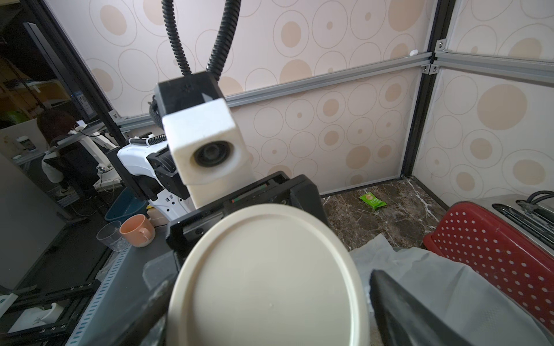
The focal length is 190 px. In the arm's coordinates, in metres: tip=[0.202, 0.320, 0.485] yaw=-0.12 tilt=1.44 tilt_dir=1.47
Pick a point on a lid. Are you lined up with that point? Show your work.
Lid: pixel (268, 285)
Where the gripper would land if it went straight down: (277, 282)
Offset right in the image ≈ -0.002 m
Offset up in the image ≈ -0.006 m
Image right, in the arm's axes = (cos(yaw), sin(yaw)) = (cos(-0.12), sin(-0.12)) = (0.993, -0.120)
Image up, in the arm's axes = (-sin(yaw), cos(yaw)) = (0.120, 0.993)
Move = offset right · image right + offset up · image up = -0.002 · (0.993, -0.120) + (-0.006) · (0.120, 0.993) = (-0.003, -0.006) m
Target = tip + move = (0.202, 0.320) + (-0.003, -0.006) = (0.199, 0.314) m
Length of the move = √((-0.003)² + (-0.006)²) = 0.007 m
Lined up (within 0.02 m)? 0.007 < 0.02, so yes
